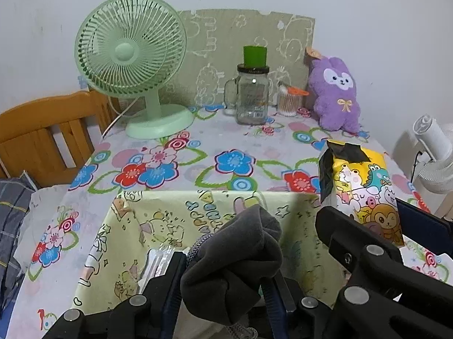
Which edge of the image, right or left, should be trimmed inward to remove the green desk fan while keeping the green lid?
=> left
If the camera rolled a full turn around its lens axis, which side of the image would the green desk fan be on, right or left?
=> left
